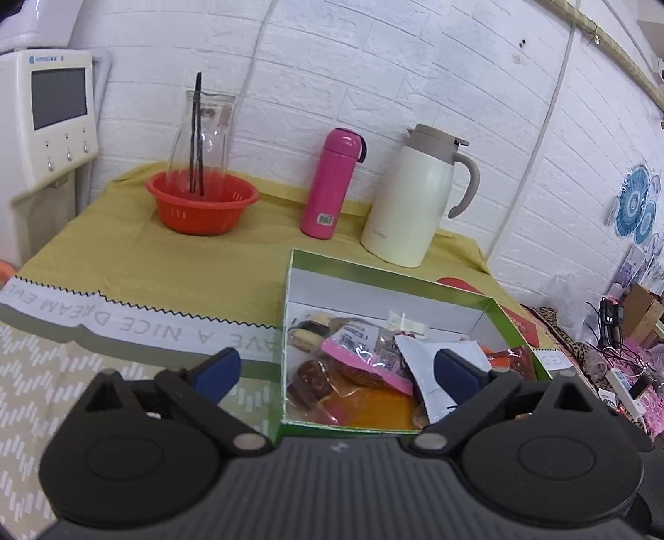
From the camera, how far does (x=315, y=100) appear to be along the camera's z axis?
0.495 m

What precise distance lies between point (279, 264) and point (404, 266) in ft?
0.837

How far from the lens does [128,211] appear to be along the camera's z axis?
15.91 inches

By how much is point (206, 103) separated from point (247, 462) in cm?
43.1

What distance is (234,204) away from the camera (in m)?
0.403

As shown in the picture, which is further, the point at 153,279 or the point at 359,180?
the point at 359,180

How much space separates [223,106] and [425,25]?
0.418m

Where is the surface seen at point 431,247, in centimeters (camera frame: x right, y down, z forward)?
(20.1, -6.4, 67.8)

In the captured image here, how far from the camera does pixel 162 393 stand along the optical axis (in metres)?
0.077

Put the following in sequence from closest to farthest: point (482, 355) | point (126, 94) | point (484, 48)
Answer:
1. point (482, 355)
2. point (126, 94)
3. point (484, 48)

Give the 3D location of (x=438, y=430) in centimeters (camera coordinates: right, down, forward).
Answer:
(2.3, 3.6, 6.4)

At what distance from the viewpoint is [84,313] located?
21.9 cm

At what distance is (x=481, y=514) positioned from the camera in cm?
3.7

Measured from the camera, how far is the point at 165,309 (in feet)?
0.906

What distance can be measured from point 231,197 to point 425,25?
1.650 ft

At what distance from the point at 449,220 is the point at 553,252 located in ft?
1.440

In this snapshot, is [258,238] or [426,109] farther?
[426,109]

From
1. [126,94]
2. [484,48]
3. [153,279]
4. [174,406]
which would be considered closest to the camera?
[174,406]

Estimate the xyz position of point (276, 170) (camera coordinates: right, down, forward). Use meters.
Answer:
(-0.125, -0.199, 0.553)

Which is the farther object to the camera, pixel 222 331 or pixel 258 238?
pixel 258 238

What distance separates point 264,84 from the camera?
461 mm

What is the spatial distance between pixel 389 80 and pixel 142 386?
0.599 m

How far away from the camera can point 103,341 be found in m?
0.210
